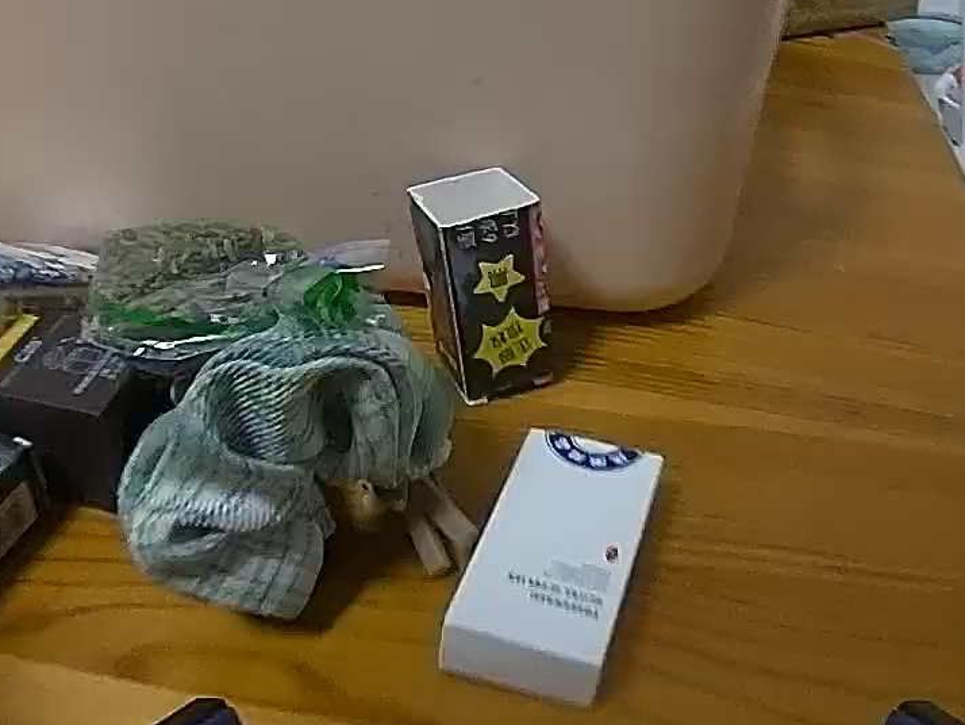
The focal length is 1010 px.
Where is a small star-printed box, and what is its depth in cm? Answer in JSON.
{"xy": [476, 223], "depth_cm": 22.3}
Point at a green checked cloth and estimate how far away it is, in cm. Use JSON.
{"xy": [220, 486], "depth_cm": 17.3}
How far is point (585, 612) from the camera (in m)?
0.192
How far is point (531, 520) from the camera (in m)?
0.208
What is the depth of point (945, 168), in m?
0.384
